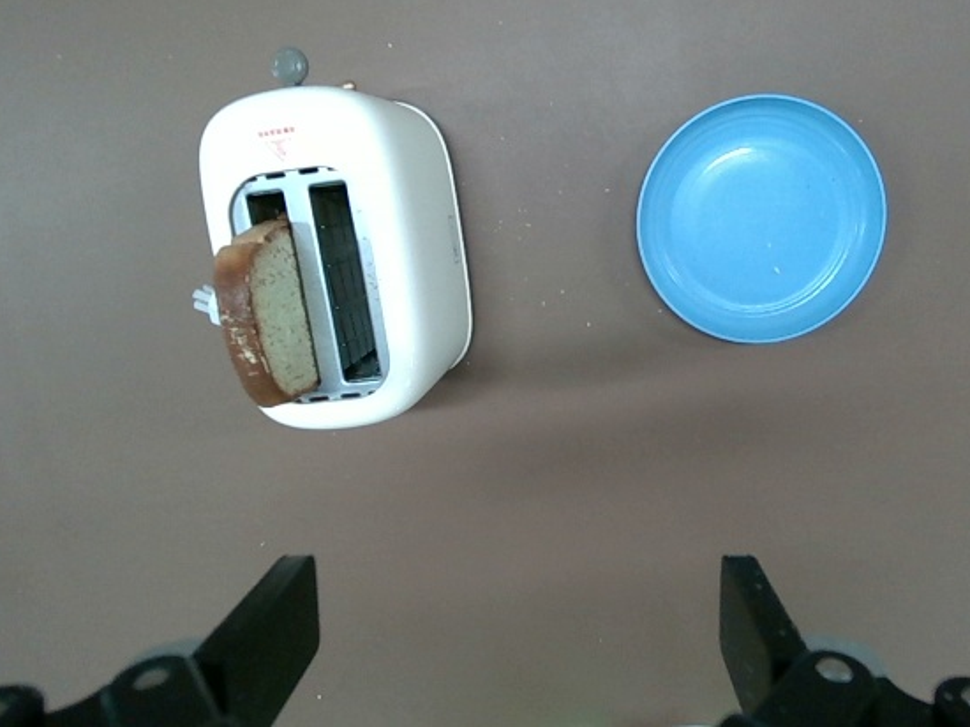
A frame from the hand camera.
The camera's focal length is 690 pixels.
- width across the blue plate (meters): 0.199
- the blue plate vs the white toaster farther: blue plate
